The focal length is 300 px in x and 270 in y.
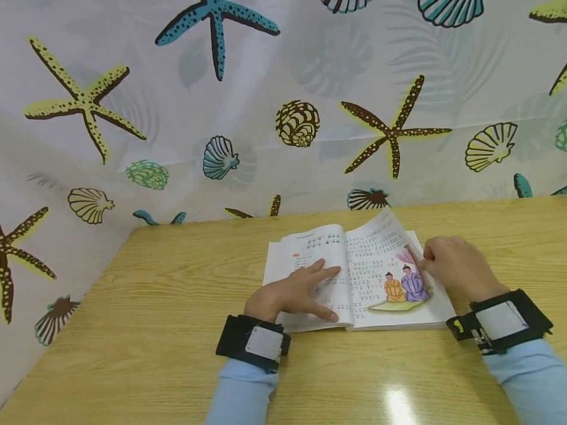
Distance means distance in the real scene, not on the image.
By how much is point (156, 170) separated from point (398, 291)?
20.83 inches

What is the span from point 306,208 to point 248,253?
17.6cm

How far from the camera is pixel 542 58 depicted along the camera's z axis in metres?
0.456

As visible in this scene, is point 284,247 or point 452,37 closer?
point 452,37

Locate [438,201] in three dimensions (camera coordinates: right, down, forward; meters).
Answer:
(0.338, -0.026, 0.642)

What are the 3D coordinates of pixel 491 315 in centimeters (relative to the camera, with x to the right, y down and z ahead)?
(22.4, 12.2, 31.5)

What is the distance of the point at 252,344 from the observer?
338mm

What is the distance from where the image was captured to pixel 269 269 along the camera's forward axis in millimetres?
560

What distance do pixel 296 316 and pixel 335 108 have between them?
0.396 metres

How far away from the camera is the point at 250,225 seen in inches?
27.33

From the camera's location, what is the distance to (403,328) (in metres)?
0.420

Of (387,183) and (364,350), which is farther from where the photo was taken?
(387,183)

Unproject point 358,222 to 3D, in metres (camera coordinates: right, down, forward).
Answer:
(0.164, 0.023, 0.644)

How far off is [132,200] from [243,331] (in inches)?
18.94

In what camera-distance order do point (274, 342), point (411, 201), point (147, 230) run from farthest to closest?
point (147, 230), point (411, 201), point (274, 342)

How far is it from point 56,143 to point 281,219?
1.461 feet

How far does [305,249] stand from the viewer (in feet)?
1.875

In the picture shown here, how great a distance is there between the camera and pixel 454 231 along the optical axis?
57.4 centimetres

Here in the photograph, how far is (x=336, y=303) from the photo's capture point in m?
0.449

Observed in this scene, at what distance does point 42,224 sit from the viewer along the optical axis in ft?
1.668

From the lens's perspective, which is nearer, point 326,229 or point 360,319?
point 360,319

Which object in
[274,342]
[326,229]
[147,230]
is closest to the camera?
[274,342]

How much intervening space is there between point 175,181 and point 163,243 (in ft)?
0.527
